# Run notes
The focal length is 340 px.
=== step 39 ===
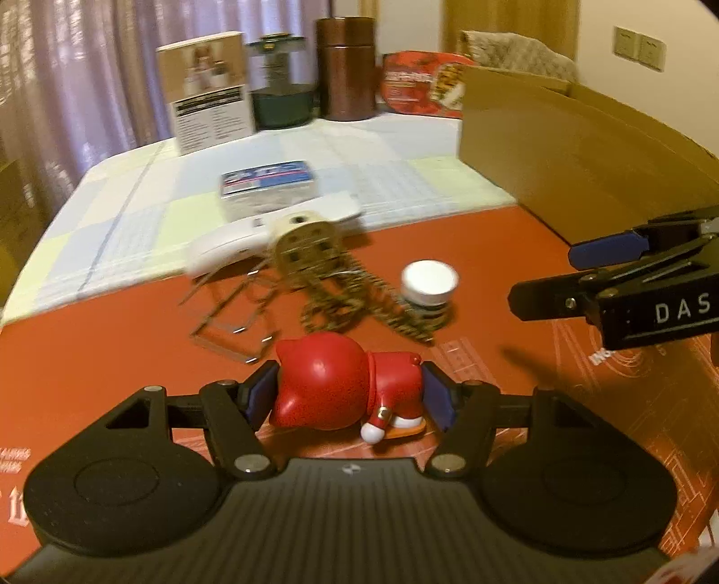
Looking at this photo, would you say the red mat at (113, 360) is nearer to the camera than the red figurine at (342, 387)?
nope
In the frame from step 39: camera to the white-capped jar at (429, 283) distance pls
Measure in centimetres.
It's about 18.8 centimeters away.
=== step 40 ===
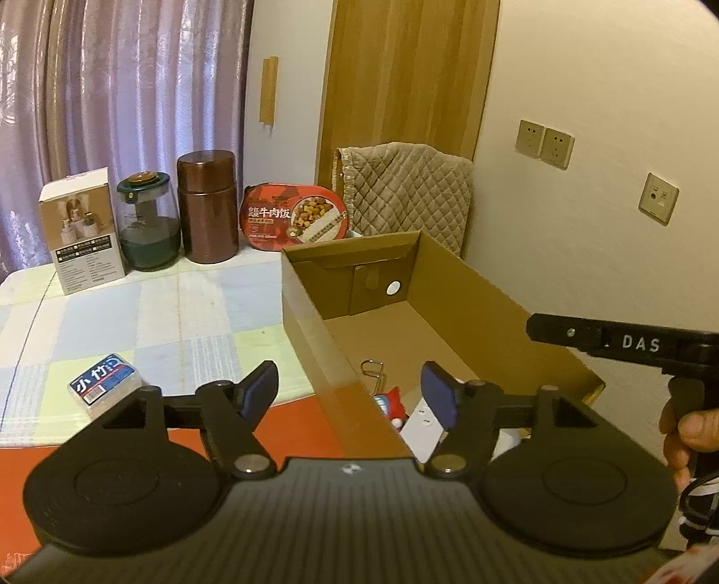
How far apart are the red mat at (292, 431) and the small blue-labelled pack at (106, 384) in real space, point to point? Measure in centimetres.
About 21.5 centimeters, straight-line.
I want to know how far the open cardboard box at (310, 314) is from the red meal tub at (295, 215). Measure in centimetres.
Straight line: 34.1 centimeters.
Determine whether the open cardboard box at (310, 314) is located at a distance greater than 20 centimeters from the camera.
yep
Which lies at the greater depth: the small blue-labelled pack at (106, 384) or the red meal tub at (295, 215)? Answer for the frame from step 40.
The red meal tub sits farther back.
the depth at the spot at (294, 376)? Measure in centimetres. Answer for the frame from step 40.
About 39.8 centimeters.
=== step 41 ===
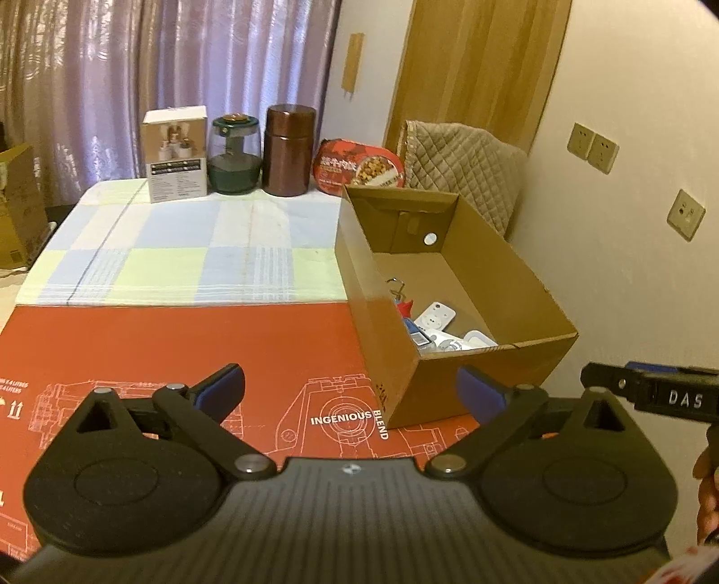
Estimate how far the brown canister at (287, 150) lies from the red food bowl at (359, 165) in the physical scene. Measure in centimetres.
About 16.2 centimeters, straight-line.
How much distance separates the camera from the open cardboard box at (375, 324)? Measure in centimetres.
Around 36.3 centimeters.
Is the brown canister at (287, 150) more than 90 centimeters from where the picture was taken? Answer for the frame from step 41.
nope
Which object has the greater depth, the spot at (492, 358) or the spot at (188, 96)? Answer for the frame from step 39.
The spot at (188, 96) is farther.
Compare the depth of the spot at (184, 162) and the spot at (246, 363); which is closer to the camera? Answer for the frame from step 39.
The spot at (246, 363), it seems.
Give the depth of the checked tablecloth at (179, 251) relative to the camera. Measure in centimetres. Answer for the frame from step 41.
It's roughly 51.4 centimeters from the lens.
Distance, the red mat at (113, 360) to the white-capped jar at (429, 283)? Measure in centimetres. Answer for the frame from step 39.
The distance is about 21.5 centimeters.
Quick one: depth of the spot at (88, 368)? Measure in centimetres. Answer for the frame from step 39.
About 17.8 centimeters.
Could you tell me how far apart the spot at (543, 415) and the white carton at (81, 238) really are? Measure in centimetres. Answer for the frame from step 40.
Looks like 61.5 centimeters.
